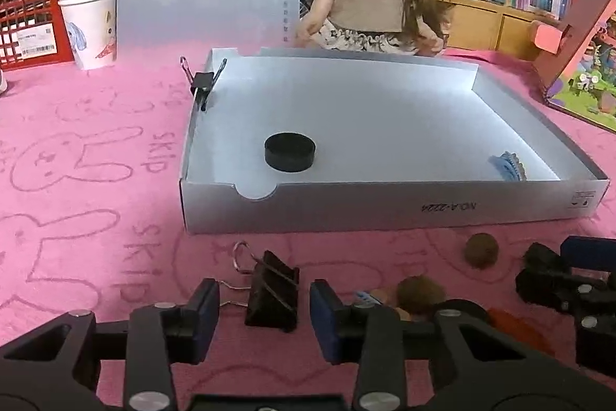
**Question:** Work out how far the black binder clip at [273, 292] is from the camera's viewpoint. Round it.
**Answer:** 16 centimetres

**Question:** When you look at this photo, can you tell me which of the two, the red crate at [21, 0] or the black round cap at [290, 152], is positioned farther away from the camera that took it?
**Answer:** The red crate

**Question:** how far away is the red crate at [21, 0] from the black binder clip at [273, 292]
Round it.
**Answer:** 51 centimetres

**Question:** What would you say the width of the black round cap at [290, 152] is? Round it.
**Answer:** 3 centimetres

